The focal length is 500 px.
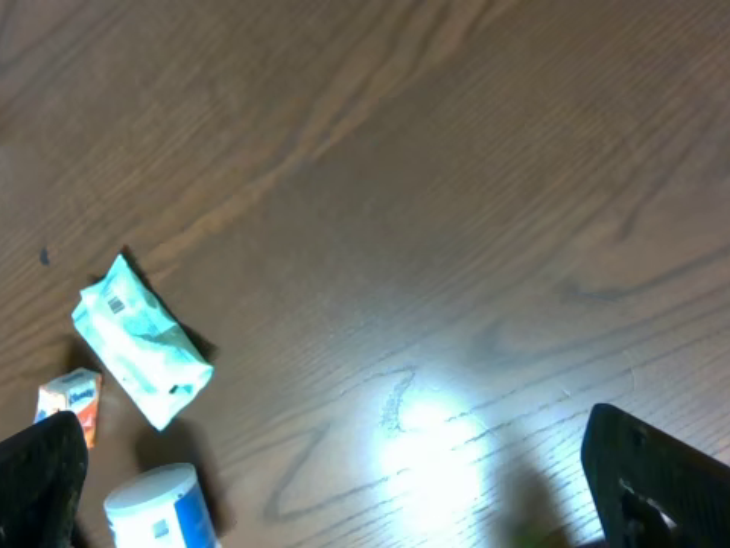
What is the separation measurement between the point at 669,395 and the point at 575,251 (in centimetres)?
12.3

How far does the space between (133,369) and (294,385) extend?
137 millimetres

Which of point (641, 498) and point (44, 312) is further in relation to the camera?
point (44, 312)

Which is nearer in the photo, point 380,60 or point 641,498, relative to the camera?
point 641,498

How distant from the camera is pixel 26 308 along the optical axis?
0.43m

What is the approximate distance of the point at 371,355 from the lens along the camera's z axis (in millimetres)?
395

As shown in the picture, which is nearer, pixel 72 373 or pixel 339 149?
pixel 339 149

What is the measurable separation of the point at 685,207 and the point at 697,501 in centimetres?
33.6

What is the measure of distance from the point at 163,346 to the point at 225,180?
0.15 m

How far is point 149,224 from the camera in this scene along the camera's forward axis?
15.99 inches

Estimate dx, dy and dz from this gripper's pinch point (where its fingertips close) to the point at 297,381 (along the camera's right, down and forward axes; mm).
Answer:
(-49, 54, 312)

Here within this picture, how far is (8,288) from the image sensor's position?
43.5cm

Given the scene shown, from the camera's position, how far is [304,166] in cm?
38.1

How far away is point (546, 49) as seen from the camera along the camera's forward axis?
1.140 ft

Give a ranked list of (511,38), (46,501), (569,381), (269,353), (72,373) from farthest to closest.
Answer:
1. (72,373)
2. (269,353)
3. (569,381)
4. (511,38)
5. (46,501)

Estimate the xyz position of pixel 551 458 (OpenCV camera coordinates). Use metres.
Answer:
(0.141, 0.141, 0.387)

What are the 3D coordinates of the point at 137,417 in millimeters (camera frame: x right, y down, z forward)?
(-207, 131, 433)

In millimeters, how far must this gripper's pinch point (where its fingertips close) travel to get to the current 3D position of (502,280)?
300

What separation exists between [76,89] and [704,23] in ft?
1.54

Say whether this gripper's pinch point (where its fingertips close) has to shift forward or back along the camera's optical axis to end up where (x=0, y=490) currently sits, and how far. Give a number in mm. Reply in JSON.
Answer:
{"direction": "back", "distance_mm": 26}

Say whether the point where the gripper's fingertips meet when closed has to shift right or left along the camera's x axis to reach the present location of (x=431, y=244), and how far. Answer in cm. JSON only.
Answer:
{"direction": "right", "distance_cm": 5.7}

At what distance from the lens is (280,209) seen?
1.275 ft

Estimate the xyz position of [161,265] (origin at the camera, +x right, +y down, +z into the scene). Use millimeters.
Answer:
(-174, -7, 410)

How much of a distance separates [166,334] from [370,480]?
209 millimetres

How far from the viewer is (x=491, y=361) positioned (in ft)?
1.25

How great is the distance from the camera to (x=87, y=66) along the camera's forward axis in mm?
395

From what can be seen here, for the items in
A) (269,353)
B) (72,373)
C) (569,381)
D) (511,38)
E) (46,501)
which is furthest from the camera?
(72,373)
